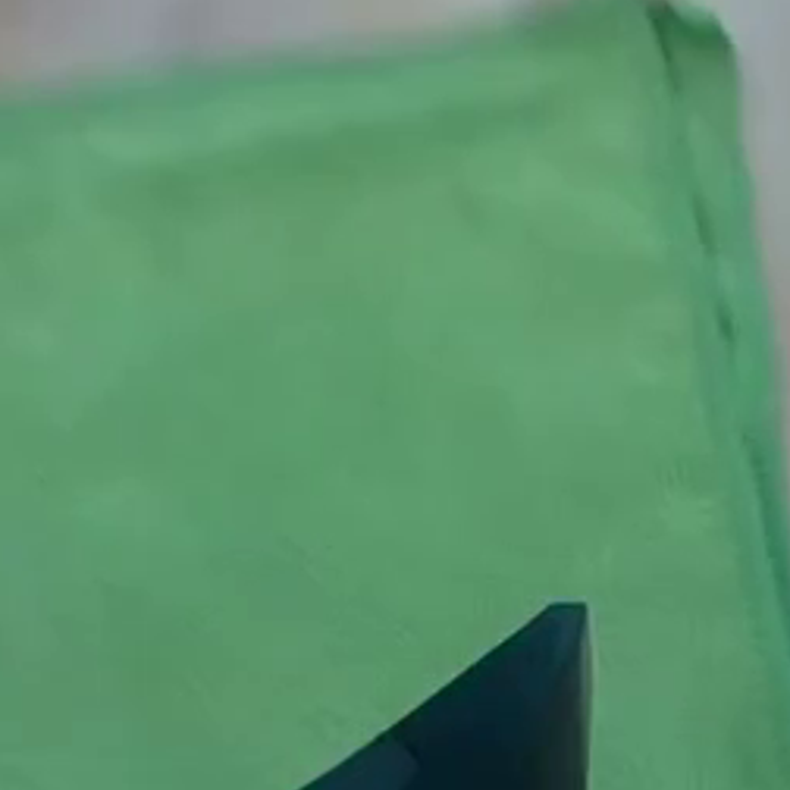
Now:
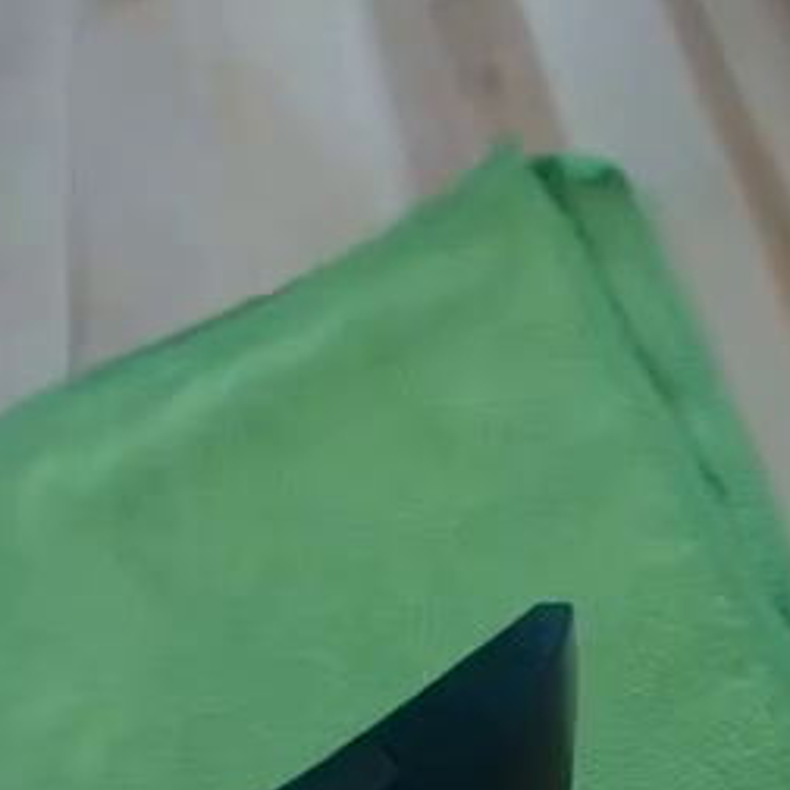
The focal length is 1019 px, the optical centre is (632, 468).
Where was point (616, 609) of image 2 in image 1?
[601, 414]
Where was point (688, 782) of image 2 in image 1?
[618, 577]
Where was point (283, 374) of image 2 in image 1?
[351, 119]
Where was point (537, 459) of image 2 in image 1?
[567, 261]
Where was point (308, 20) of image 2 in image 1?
out of view
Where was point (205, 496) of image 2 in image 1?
[243, 206]
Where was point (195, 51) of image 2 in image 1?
out of view
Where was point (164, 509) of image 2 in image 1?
[201, 206]
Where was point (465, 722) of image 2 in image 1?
on the gripper
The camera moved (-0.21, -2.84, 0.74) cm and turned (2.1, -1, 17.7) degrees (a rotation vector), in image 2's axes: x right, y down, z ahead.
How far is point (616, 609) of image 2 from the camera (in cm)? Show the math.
Same point in image 1: (601, 414)
Lens distortion: small
Without the rotation = (601, 414) rotated by (-2.1, 1, -17.7) degrees = (609, 460)
Parallax in y = 460 - 609 = -149 px
Pixels from centre = 460 - 468 = -8 px
Depth = (focal length × move down - pixels from centre × move ahead) / parallax = (1019 × (-2.84) - (-8) × 0.74) / (-149) = (-2893.96 - (-5.92)) / (-149) = -2888.04 / (-149) = 19.4 cm
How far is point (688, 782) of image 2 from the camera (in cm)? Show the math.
Same point in image 1: (618, 577)
Lens distortion: small
Without the rotation = (618, 577) rotated by (-2.1, 1, -17.7) degrees = (675, 611)
Parallax in y = 611 - 782 = -171 px
Pixels from centre = 611 - 468 = 143 px
Depth = (focal length × move down - pixels from centre × move ahead) / parallax = (1019 × (-2.84) - 143 × 0.74) / (-171) = (-2893.96 - 105.82) / (-171) = -2999.78 / (-171) = 17.5 cm
